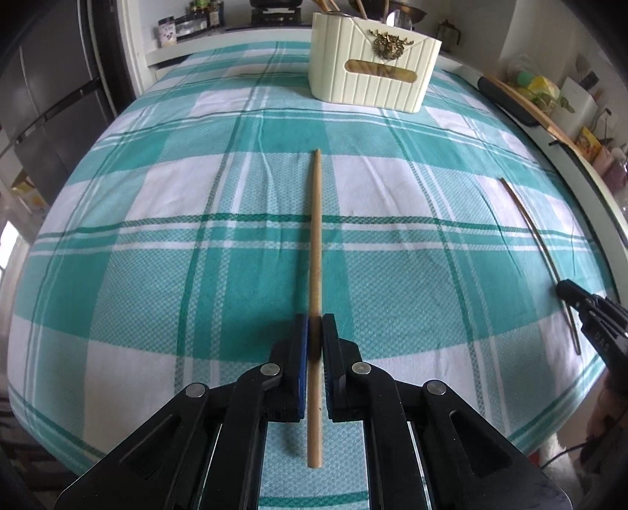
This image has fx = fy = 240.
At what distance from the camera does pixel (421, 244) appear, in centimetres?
16.3 cm
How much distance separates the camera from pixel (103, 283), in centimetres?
12.9 cm
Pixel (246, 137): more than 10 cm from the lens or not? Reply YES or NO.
YES
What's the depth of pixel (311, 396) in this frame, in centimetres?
10.5 cm
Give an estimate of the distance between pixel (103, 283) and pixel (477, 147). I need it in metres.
0.452 m
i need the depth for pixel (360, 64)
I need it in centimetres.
22.1 cm
